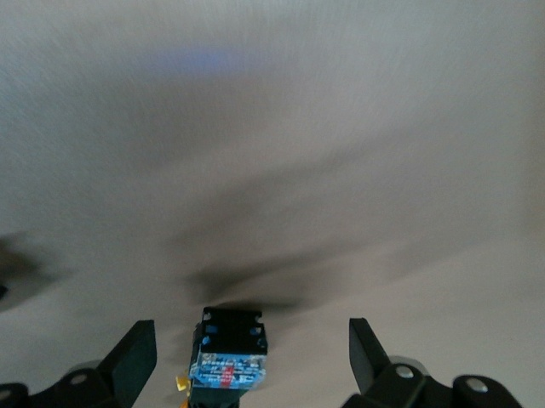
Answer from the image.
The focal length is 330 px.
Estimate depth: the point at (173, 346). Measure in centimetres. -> 18.9
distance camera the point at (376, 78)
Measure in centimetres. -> 13.0
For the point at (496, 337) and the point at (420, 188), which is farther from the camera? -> point at (496, 337)
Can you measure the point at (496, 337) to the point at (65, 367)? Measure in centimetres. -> 27.5
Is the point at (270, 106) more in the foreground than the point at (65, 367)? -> Yes
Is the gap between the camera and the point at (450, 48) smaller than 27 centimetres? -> Yes
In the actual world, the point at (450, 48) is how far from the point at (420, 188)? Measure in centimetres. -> 6.1
